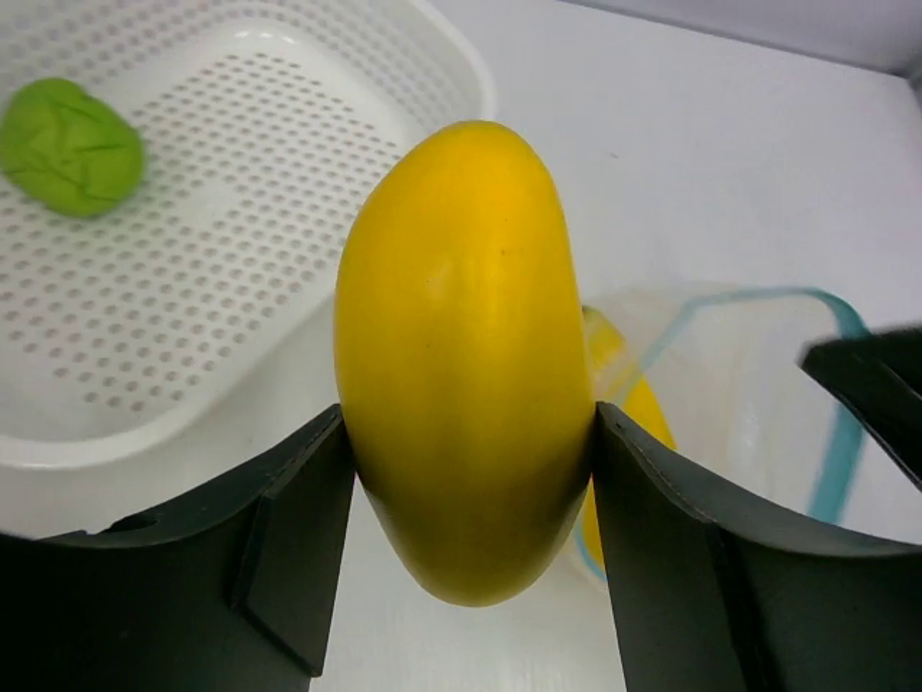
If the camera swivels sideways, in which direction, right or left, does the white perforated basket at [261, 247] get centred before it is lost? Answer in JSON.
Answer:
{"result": "left"}
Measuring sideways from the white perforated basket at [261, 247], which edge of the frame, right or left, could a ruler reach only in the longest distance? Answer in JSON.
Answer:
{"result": "right"}
